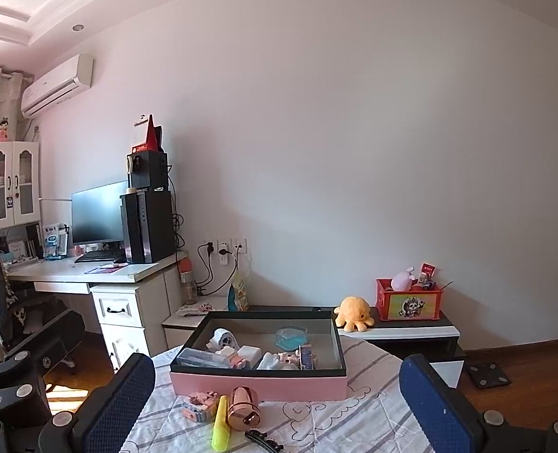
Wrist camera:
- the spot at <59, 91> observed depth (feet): 5
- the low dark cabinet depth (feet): 4
